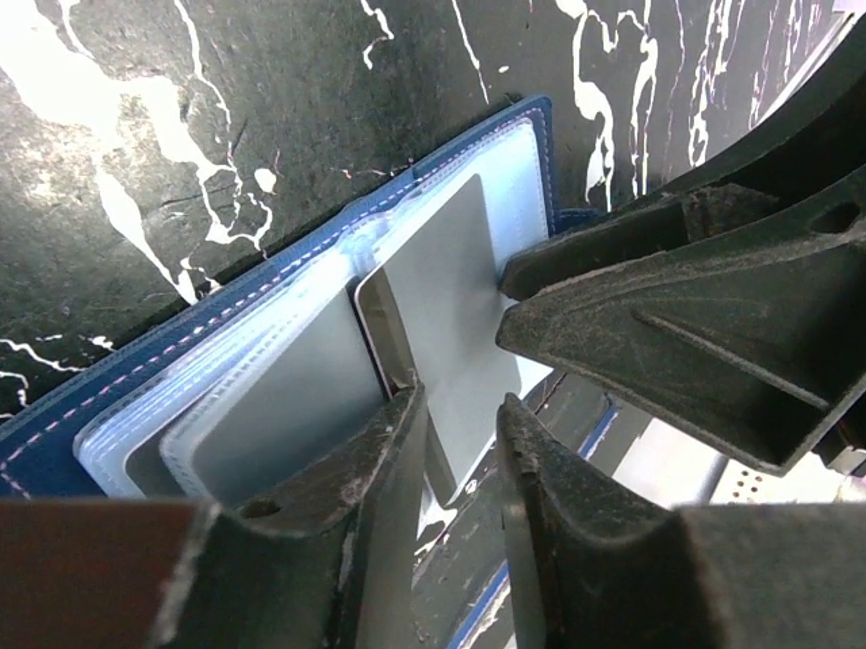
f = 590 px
What left-right shift would put the TCP in line with the card holder at (144, 388)? Tell me briefly. Answer: That's 2.1 in to the left.
